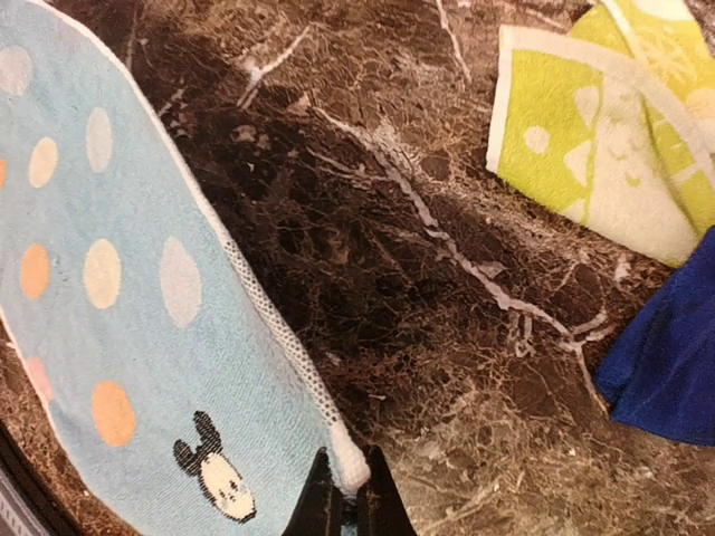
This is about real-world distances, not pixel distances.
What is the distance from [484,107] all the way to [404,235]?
8.4 cm

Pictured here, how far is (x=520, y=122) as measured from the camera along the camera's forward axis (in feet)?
0.531

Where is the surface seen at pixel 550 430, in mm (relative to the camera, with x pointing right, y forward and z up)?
(105, 166, -83)

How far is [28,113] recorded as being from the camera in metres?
0.210

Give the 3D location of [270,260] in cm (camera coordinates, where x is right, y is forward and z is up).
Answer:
(-4.0, 20.0, 0.4)

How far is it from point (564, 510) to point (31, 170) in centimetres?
41.5

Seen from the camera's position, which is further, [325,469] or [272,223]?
[272,223]

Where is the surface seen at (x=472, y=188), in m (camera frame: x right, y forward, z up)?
(0.063, 0.185, 0.041)

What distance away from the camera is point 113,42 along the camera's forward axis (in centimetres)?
24.4

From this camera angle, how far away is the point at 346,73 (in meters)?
0.202

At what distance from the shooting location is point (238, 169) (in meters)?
0.208

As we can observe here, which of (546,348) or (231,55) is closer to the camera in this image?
(546,348)

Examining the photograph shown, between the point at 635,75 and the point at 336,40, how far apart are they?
0.574 ft

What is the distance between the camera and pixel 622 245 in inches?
6.59

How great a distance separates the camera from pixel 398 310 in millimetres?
186

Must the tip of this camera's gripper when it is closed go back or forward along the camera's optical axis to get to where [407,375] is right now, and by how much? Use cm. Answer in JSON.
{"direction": "forward", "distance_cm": 8.9}

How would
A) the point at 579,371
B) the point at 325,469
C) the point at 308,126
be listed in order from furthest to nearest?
the point at 308,126 > the point at 579,371 > the point at 325,469

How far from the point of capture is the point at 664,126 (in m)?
0.145

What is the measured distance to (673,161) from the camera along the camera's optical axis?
146 millimetres

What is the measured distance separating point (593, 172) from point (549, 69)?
5.6 cm

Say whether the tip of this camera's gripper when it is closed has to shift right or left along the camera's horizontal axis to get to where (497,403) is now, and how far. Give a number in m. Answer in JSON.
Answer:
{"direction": "right", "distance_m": 0.075}

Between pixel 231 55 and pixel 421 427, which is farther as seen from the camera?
pixel 231 55

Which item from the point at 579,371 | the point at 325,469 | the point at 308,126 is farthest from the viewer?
the point at 308,126

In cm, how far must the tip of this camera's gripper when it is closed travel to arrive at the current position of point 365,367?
9.3

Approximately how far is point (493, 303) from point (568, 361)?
0.168 ft

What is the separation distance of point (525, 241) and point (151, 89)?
26.1 centimetres

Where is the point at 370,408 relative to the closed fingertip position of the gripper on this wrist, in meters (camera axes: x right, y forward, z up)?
(0.011, 0.091, -0.018)
